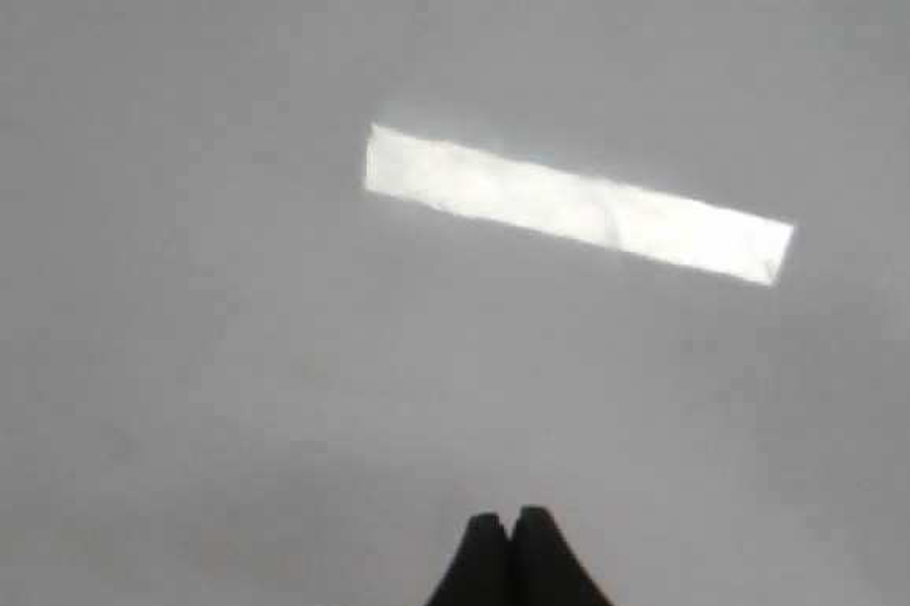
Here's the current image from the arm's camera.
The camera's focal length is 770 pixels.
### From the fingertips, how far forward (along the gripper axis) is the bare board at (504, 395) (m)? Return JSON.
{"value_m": 0.076}

